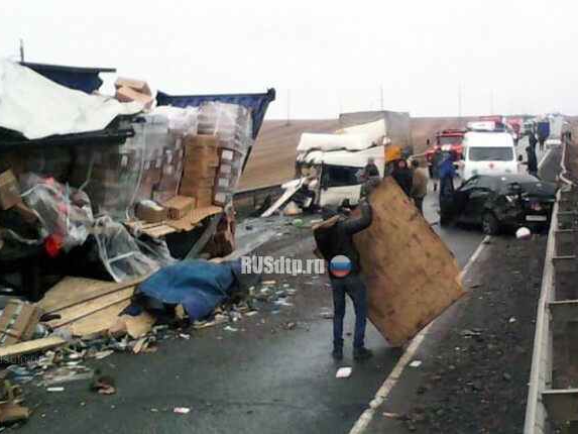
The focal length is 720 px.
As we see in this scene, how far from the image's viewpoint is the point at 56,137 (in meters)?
10.2

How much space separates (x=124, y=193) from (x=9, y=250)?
3.01 m

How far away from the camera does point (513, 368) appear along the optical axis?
7.33 metres

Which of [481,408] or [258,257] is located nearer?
[481,408]

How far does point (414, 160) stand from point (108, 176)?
8.40 m

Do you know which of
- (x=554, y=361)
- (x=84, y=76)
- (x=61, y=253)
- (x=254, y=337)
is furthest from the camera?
(x=84, y=76)

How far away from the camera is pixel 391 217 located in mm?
8232

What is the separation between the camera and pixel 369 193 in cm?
828

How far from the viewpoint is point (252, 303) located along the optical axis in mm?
10818

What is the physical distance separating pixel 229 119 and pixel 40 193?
5044 millimetres

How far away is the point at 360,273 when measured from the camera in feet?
26.7

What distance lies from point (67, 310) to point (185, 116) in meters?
5.19

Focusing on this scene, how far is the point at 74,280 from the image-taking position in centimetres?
1111

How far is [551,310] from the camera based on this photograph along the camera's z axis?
651cm

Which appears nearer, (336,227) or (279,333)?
(336,227)

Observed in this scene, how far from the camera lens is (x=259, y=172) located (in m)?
43.5

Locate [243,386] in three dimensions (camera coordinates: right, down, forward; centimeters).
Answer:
(-46, 171, 730)

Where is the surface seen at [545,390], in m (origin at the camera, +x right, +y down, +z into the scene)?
(1.75, 1.18, 4.92)

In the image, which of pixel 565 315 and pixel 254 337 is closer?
pixel 565 315

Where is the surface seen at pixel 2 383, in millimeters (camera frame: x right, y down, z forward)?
(-2794, 1618, 7076)

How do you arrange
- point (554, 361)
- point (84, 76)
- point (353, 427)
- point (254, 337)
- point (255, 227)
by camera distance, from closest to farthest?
point (353, 427)
point (554, 361)
point (254, 337)
point (84, 76)
point (255, 227)

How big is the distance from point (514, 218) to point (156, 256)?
8.66 metres

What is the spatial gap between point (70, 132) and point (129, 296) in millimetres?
2536
